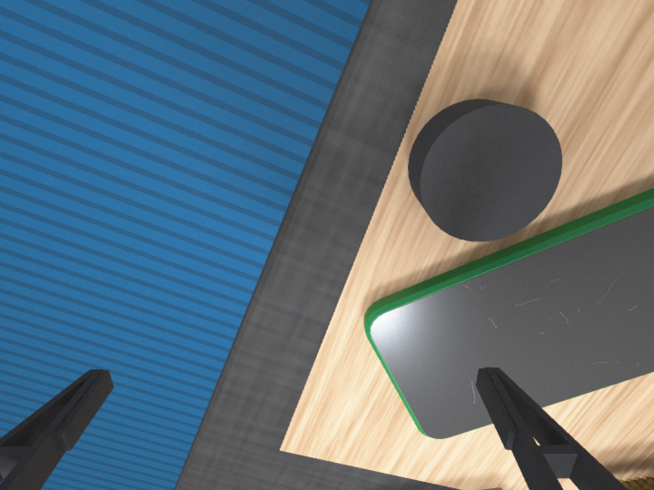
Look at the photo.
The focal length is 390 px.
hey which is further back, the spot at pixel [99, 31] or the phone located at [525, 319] The spot at pixel [99, 31]
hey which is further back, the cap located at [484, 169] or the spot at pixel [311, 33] The spot at pixel [311, 33]
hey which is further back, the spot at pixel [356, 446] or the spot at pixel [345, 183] The spot at pixel [356, 446]
